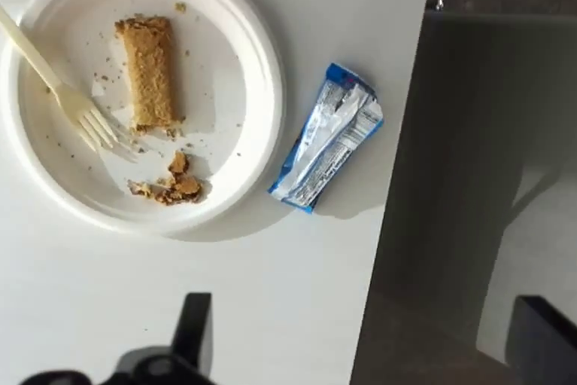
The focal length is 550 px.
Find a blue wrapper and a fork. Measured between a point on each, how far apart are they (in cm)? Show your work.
Blue wrapper: pixel (345, 119), depth ≈ 43.9 cm
Fork: pixel (81, 113), depth ≈ 44.4 cm
Offset in the image plane ≈ 21.1 cm
Depth offset = 44.4 - 43.9 = 0.5 cm
Distance = sqrt(offset in the image plane^2 + depth offset^2) = sqrt(21.1^2 + 0.5^2) = 21.1 cm
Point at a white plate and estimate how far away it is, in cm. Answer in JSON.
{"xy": [229, 68], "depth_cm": 46.1}
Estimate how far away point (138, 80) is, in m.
0.438
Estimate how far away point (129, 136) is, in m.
0.462
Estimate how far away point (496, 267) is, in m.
0.675
